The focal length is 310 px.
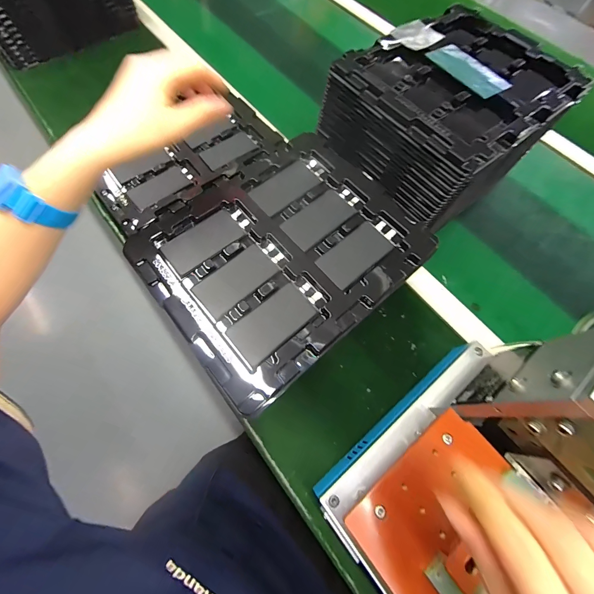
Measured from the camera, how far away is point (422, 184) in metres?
0.37

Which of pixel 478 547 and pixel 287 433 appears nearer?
pixel 478 547

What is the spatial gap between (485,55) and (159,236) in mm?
515

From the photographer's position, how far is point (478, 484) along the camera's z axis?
0.18 meters

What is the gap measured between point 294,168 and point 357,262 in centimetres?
14.3

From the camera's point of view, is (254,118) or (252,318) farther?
(254,118)

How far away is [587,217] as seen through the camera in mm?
574

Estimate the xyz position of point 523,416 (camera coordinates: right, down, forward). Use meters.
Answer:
(0.159, 0.083, 0.239)

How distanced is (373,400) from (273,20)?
2.894ft

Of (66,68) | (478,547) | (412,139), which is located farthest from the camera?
(66,68)

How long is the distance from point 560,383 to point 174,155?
1.682ft

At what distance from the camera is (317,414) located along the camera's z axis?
397 millimetres

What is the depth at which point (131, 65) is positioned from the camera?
0.812 ft

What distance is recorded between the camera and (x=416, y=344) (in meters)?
0.44

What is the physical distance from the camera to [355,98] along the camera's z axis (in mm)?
362

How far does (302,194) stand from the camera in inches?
14.23

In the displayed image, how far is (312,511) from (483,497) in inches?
9.45

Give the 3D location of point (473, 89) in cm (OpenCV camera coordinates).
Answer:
(21.3, -25.4, 36.9)

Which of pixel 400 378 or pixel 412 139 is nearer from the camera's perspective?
pixel 412 139

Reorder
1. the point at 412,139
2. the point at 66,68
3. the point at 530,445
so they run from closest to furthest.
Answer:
the point at 530,445
the point at 412,139
the point at 66,68

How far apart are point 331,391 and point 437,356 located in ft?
0.49

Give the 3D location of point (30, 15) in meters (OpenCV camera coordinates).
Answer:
(-0.505, -0.533, 0.508)

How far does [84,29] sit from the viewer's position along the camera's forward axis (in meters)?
0.56
